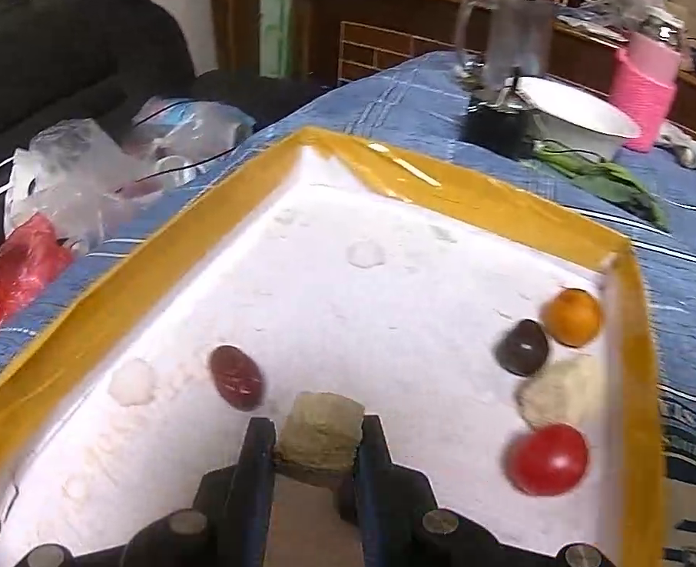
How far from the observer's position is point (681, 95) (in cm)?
74.2

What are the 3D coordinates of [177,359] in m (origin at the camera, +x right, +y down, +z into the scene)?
(-0.075, 0.033, 0.196)

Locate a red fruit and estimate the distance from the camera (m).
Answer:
(546, 458), 0.160 m

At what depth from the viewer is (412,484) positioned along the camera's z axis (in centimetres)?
9.0

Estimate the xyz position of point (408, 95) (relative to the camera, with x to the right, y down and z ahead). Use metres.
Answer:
(0.068, -0.206, 0.486)

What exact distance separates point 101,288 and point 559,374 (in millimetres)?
192

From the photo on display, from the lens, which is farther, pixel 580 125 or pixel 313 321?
pixel 580 125

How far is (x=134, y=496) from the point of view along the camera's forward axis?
14.6cm

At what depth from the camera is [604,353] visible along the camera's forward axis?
232 millimetres

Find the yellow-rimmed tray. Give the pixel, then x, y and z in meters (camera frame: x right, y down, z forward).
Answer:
(636,335), at (0.150, 0.024, 0.211)

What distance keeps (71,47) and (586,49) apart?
1.046m

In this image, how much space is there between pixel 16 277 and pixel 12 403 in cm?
43.0

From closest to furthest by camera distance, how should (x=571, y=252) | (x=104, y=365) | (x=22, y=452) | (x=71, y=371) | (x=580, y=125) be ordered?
1. (x=22, y=452)
2. (x=71, y=371)
3. (x=104, y=365)
4. (x=571, y=252)
5. (x=580, y=125)

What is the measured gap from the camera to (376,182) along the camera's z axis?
309 mm

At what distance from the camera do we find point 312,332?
0.222 meters

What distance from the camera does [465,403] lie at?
202mm

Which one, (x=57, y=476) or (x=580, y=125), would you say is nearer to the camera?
(x=57, y=476)

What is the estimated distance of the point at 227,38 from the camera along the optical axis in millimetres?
1234

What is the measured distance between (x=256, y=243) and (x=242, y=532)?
0.673 feet

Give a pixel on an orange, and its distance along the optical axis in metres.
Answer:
(571, 315), 0.228 metres
